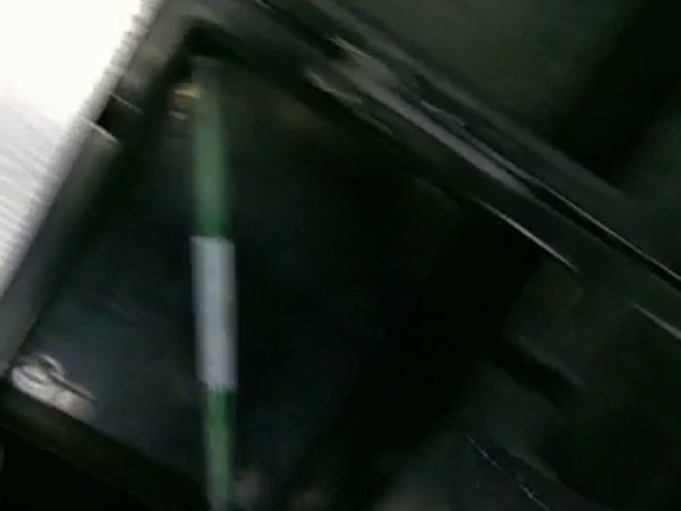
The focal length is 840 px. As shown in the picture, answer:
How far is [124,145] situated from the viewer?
18.6 centimetres

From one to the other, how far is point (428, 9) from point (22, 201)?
0.455 feet

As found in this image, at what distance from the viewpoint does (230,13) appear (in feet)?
0.602

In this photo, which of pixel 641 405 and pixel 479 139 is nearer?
pixel 479 139

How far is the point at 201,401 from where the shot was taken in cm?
28.0

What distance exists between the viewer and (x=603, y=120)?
0.238 metres

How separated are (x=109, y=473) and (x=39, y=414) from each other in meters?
0.032

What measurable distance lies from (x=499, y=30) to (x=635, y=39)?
1.54 inches

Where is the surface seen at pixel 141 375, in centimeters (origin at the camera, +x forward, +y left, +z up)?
(27.5, 6.7, -4.0)

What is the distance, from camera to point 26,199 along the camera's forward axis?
0.856 feet

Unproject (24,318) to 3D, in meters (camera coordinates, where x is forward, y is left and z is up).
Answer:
(0.190, 0.074, -0.014)

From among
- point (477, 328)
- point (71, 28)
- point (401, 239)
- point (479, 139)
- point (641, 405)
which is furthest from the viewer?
point (641, 405)

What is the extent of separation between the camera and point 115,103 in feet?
0.605

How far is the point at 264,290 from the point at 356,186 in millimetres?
45

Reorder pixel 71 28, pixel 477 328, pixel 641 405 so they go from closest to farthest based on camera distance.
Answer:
1. pixel 477 328
2. pixel 71 28
3. pixel 641 405

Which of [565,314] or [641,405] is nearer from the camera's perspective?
[565,314]

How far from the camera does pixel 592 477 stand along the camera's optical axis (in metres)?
0.303

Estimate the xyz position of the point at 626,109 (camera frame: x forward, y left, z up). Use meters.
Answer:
(0.228, -0.073, 0.037)

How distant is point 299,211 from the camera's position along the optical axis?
0.271 metres

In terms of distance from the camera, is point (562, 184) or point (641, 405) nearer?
point (562, 184)

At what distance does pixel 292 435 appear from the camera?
28.6 cm

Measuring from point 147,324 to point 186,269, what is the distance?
2.3 cm

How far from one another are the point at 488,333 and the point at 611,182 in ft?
0.149
